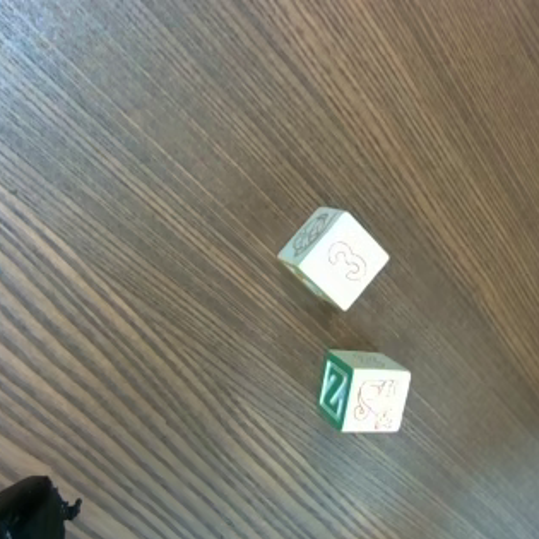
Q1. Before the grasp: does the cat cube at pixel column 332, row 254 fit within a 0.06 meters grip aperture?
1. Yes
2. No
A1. 1.

